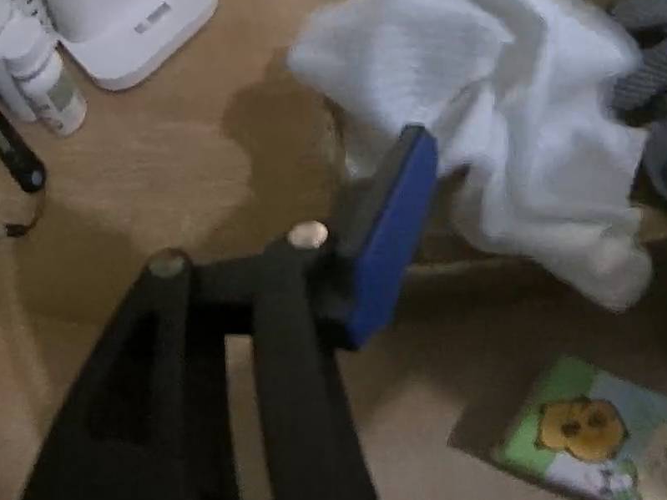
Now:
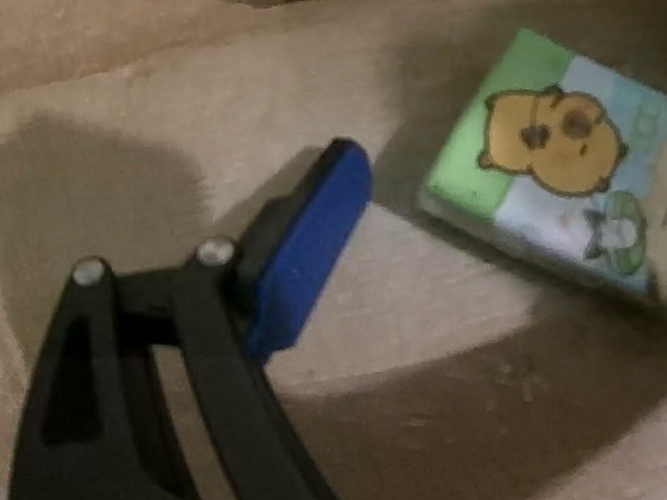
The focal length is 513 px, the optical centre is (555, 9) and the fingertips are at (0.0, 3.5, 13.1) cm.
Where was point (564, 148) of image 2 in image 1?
[589, 434]
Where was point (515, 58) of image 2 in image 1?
[557, 375]
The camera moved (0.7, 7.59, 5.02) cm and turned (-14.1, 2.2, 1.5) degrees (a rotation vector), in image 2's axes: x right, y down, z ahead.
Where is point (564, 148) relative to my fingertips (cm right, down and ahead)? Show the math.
Same point in image 1: (589, 434)
Lens distortion: too large to triangulate
Depth by eye ≈ 10.4 cm
Right of the camera = (x - centre x) * depth / focal length = (564 - 555) * 10.4 / 513 = 0.2 cm
Down from the camera = (y - centre y) * depth / focal length = (148 - 9) * 10.4 / 513 = 2.8 cm
From the fingertips = (right, down, depth) - fingertips = (0.2, 2.8, 10.4) - (0.0, 3.5, 13.1) = (0.2, -0.7, -2.7) cm
Between the fingers? maybe
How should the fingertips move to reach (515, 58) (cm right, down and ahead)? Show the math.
Same point in image 1: (557, 375)
Lens distortion: too large to triangulate
Depth by eye ≈ 11.5 cm
Right of the camera = (x - centre x) * depth / focal length = (515 - 555) * 11.5 / 513 = -0.9 cm
Down from the camera = (y - centre y) * depth / focal length = (58 - 9) * 11.5 / 513 = 1.1 cm
From the fingertips = (right, down, depth) - fingertips = (-0.9, 1.1, 11.5) - (0.0, 3.5, 13.1) = (-0.9, -2.4, -1.6) cm
Between the fingers? no
